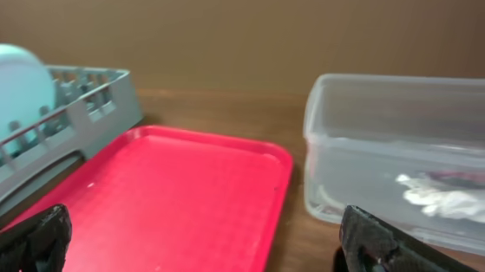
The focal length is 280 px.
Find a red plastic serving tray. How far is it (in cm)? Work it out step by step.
Location: (182, 186)
Edge pixels: (42, 198), (284, 198)
Size in the image = 284 - 42 = 242 px
True size ~ 31.8 cm
Depth = focal length * true size / size in the image = 280 * 31.8 / 242 = 36.8 cm
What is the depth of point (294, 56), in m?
0.571
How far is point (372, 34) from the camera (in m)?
0.499
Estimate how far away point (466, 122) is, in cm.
37.3
